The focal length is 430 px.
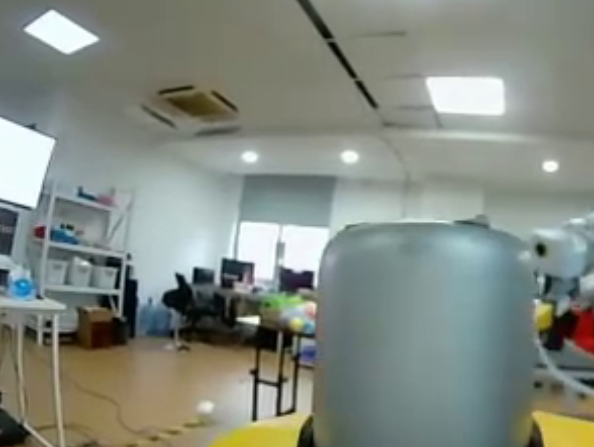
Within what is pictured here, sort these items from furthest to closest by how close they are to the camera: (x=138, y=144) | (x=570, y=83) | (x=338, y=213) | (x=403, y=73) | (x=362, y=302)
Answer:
1. (x=338, y=213)
2. (x=138, y=144)
3. (x=403, y=73)
4. (x=570, y=83)
5. (x=362, y=302)

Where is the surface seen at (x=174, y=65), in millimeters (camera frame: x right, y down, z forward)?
(-1145, -1341, 3499)

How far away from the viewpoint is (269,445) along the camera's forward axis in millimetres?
94

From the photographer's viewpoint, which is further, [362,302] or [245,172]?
[245,172]

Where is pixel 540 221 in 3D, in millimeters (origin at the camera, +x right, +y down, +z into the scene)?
(2876, -34, 4515)

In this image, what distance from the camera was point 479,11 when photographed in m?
2.156

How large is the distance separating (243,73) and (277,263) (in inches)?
116.68

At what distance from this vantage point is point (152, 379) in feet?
10.984

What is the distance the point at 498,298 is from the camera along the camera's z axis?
7.8cm

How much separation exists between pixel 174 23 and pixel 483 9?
2124mm

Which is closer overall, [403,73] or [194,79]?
[403,73]

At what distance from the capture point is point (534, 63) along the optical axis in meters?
2.514

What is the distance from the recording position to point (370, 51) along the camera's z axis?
2.885 meters

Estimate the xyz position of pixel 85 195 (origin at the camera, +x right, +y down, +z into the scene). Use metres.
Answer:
(-2.362, -0.307, 4.302)

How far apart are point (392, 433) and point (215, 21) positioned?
3.131 m

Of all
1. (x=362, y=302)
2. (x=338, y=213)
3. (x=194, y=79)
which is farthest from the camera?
(x=338, y=213)

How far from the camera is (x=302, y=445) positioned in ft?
0.308

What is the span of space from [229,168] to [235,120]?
4.821 ft

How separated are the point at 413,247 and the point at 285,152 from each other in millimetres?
5180

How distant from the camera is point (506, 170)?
4.454m

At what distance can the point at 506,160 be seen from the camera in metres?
4.186

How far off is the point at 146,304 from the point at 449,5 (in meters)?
4.716
